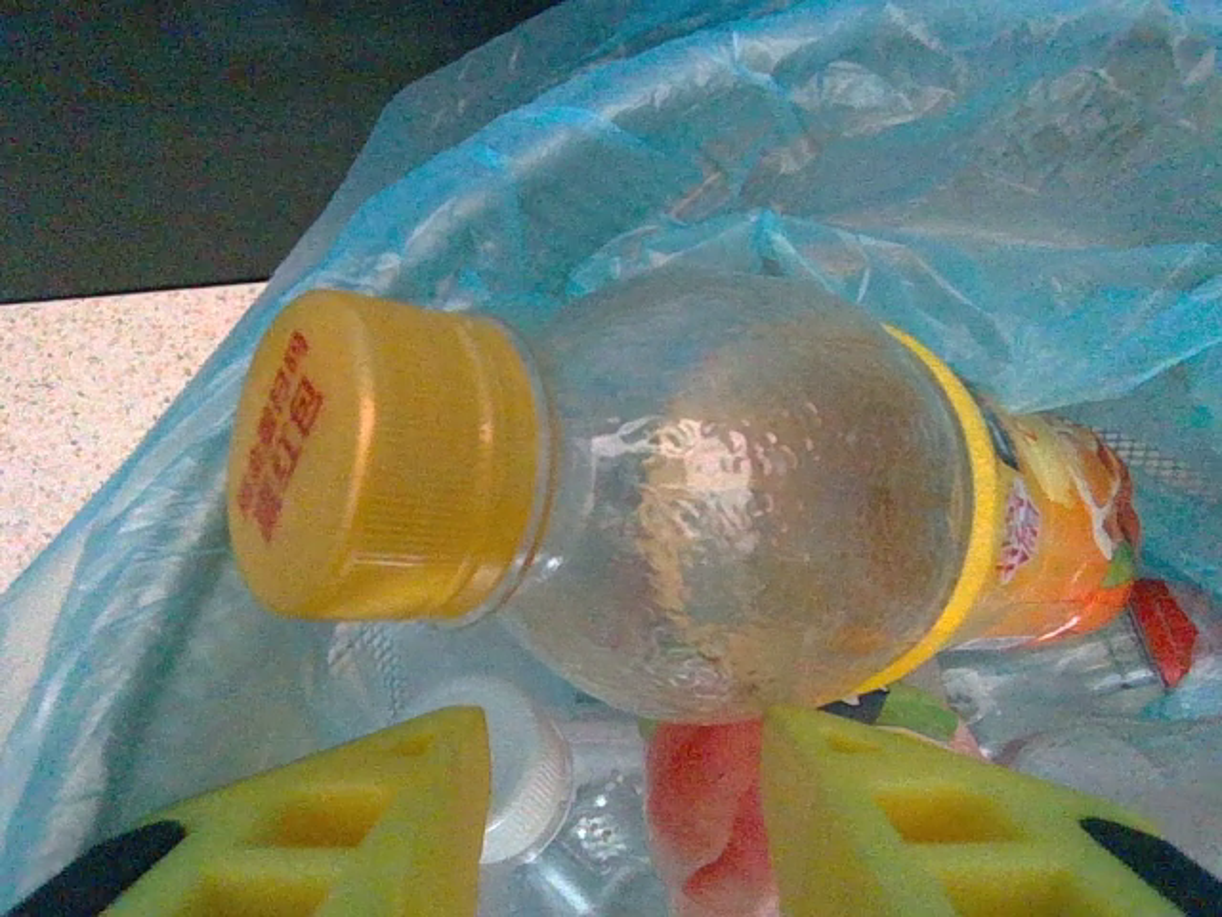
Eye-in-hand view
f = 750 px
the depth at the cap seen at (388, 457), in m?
about 0.06 meters
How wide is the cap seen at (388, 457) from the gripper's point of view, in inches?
about 1 inch
